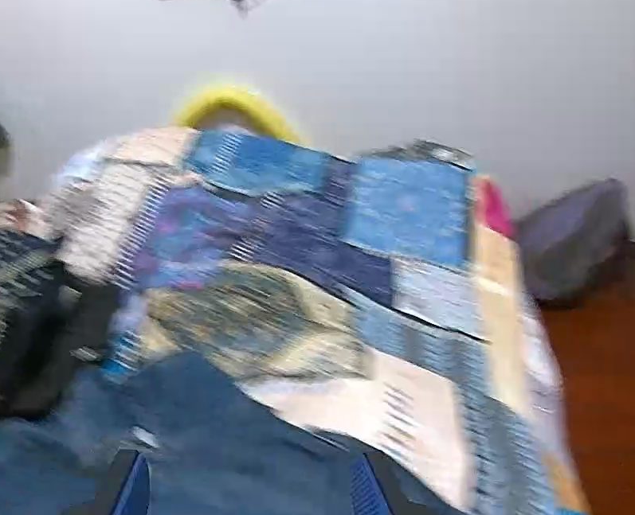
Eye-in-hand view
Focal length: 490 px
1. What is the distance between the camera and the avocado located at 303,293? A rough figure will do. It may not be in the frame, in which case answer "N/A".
N/A
2. Locate the bedspread and estimate the distance from the camera (mm). It may not be in the frame, in which case answer "N/A".
340,261, 676 mm
3. Is the spot at 311,500 out past 200 mm from the camera? Yes or no?
yes
